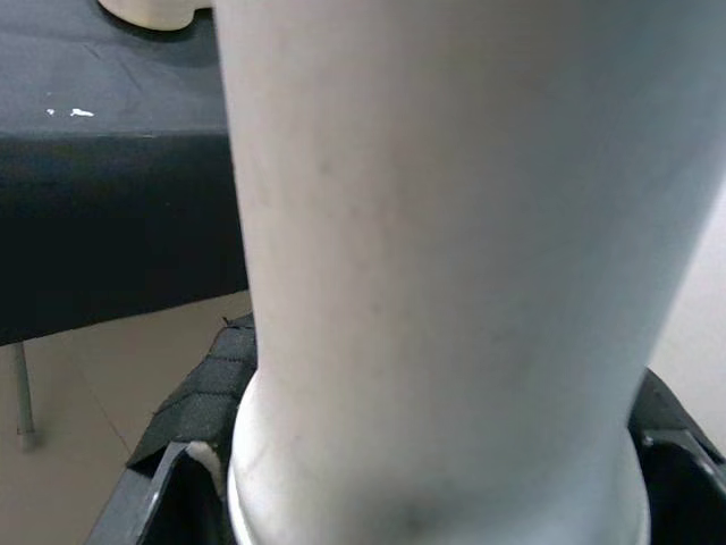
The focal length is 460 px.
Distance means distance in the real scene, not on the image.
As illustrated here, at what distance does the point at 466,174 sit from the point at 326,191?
14 mm

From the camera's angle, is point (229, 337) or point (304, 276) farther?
point (229, 337)

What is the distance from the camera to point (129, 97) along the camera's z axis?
216 millimetres

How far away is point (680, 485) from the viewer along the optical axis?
0.061m

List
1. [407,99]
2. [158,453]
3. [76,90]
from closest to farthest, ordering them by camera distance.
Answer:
[407,99], [158,453], [76,90]

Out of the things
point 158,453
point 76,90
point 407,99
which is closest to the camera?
point 407,99

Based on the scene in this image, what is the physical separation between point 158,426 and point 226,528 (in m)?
0.017

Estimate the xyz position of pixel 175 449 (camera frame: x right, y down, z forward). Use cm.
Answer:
(-2.5, 2.3, 6.1)

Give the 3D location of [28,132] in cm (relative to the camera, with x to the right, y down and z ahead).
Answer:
(-13.4, -5.7, 18.3)

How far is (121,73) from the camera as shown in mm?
225

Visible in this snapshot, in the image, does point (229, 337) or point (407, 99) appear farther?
point (229, 337)

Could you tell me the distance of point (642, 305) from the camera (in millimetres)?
53

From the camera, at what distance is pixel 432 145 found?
0.041 meters

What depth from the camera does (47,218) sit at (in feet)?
0.645

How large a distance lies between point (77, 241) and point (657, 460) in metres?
0.229

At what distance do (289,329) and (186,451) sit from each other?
2.3 centimetres

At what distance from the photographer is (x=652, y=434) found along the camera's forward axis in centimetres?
6.3

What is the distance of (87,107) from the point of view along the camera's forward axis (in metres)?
0.203

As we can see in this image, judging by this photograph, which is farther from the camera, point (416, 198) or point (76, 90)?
point (76, 90)

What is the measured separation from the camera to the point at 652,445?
0.063 meters

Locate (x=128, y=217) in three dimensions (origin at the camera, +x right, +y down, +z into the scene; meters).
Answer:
(-0.112, -0.027, 0.217)

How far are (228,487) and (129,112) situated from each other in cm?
20.1

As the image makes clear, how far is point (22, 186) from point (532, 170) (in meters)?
0.213
